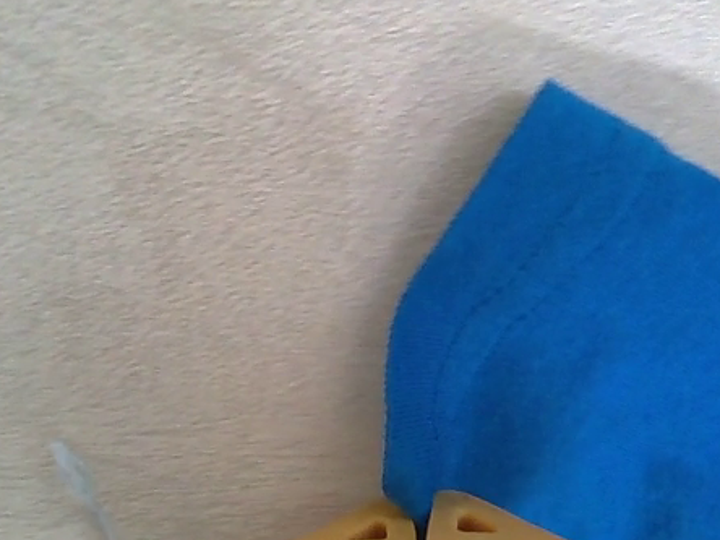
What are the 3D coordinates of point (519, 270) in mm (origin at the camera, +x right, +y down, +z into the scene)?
(23, 0, 90)

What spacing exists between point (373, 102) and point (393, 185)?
0.45 inches

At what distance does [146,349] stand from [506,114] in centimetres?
6.0

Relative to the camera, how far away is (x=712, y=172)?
98 millimetres

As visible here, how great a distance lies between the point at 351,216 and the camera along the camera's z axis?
0.089 metres

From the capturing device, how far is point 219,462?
0.298 ft

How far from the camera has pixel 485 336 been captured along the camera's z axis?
9.1 centimetres

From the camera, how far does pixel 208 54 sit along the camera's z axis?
0.083m

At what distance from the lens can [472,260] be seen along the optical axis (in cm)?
9.0

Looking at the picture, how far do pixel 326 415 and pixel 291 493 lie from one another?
0.51 inches

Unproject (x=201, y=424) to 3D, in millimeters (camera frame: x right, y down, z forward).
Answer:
(-22, 22, 90)

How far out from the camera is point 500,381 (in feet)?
0.302

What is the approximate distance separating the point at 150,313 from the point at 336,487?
1.45 inches

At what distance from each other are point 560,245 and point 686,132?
29 mm

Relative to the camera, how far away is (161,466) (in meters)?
0.089

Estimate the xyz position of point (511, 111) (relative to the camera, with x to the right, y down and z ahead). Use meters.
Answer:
(0.022, -0.023, 0.091)

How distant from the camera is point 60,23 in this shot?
0.080 meters
